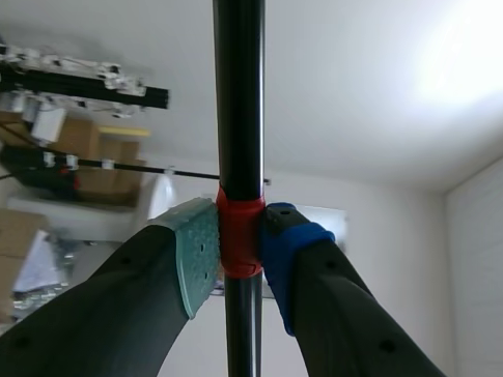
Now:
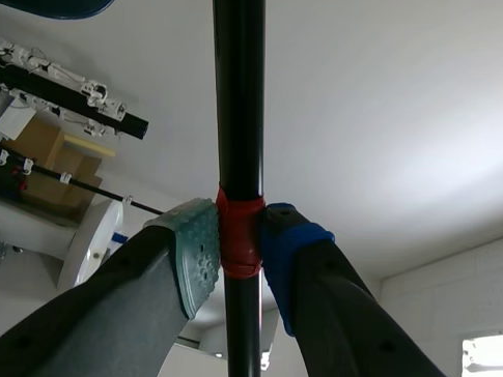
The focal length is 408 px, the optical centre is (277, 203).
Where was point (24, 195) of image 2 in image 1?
[80, 192]
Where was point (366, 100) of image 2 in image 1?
[379, 1]
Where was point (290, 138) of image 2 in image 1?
[311, 66]
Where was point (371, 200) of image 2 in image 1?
[412, 111]
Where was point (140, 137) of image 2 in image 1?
[164, 106]
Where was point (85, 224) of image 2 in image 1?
[140, 206]
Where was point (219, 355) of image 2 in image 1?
hidden
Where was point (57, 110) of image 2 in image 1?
[83, 102]
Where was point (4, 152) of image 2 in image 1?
[47, 154]
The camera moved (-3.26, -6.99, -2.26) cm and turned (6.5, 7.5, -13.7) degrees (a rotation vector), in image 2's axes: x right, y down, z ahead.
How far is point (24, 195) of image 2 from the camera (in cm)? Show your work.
Match in image 1: (80, 192)
Lens distortion: small
Corrected for the turn = (80, 192) rotated by (-6.5, -7.5, 13.7) degrees = (14, 182)
Parallax in y = 182 − 195 = -13 px
Pixels from centre = 182 − 203 = -21 px
Depth = (focal length × move down − pixels from centre × move ahead) ÷ parallax = (408 × (-6.99) − (-21) × (-2.26)) ÷ (-13) = (-2851.92 − 47.46) ÷ (-13) = -2899.38 ÷ (-13) = 223.0 cm
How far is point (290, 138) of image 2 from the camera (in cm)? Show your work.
Match in image 1: (311, 66)
Lens distortion: small
Corrected for the turn = (311, 66) rotated by (-6.5, -7.5, 13.7) degrees = (283, 121)
Parallax in y = 121 − 138 = -17 px
Pixels from centre = 121 − 203 = -82 px
Depth = (focal length × move down − pixels from centre × move ahead) ÷ parallax = (408 × (-6.99) − (-82) × (-2.26)) ÷ (-17) = (-2851.92 − 185.32) ÷ (-17) = -3037.24 ÷ (-17) = 178.7 cm
